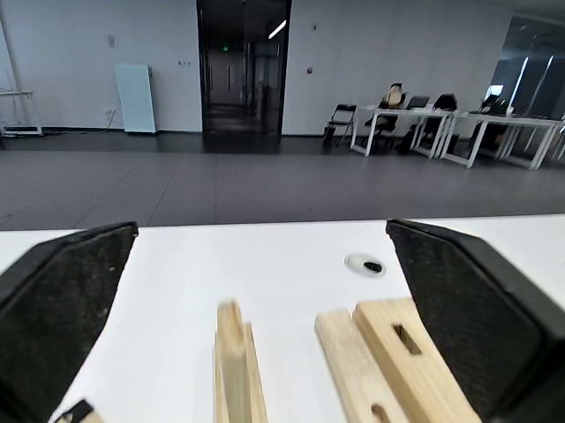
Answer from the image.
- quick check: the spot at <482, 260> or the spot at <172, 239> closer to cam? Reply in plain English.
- The nearer to the camera, of the spot at <482, 260> and the spot at <172, 239>, is the spot at <482, 260>.
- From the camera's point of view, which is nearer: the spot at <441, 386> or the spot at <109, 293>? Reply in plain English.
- Weighing the spot at <441, 386> against the spot at <109, 293> for camera distance, the nearer is the spot at <109, 293>.
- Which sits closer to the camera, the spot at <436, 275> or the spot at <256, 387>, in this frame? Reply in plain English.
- Of the spot at <256, 387> and the spot at <436, 275>, the one nearer the lens is the spot at <436, 275>.
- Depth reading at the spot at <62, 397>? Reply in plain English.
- The spot at <62, 397> lies at roughly 6.5 cm from the camera.
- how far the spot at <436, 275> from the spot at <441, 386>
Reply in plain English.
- The straight-line distance between the spot at <436, 275> and the spot at <441, 386> is 21.7 cm.
